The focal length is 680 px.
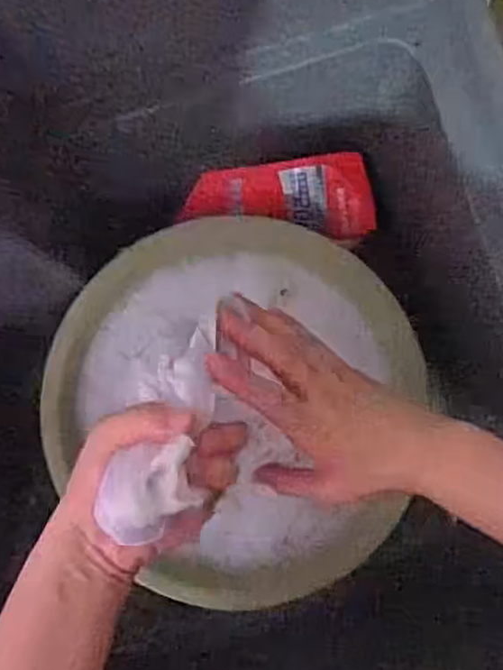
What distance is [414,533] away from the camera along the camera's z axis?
0.593 meters

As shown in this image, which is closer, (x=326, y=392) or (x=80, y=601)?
(x=80, y=601)

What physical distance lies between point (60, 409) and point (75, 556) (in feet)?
0.856

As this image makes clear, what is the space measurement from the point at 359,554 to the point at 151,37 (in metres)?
0.465

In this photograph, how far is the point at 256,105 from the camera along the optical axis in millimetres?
611

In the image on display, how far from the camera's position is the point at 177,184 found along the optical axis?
637mm

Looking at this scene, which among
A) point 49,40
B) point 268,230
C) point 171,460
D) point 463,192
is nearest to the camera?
point 171,460

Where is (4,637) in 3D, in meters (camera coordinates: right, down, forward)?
(-0.135, 0.167, 0.378)

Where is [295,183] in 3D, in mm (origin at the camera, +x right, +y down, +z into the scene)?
(45, -151, 689)

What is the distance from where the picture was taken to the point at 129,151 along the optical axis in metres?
0.594

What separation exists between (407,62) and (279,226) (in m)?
0.183

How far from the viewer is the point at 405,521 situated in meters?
0.599

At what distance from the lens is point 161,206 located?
639 millimetres

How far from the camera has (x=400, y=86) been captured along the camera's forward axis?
0.590 metres

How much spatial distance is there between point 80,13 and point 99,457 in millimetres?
318

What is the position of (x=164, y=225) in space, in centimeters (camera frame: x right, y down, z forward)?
(-8.1, -10.2, 65.2)

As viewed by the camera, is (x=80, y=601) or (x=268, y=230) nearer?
(x=80, y=601)

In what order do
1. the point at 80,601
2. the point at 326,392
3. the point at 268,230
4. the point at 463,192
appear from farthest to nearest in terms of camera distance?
the point at 268,230 > the point at 463,192 > the point at 326,392 > the point at 80,601

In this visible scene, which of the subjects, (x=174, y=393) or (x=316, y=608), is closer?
(x=174, y=393)

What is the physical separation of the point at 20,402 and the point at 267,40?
1.220ft

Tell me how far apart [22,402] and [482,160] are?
0.443 m

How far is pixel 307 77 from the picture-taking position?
59.4cm

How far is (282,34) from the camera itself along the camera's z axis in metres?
0.561
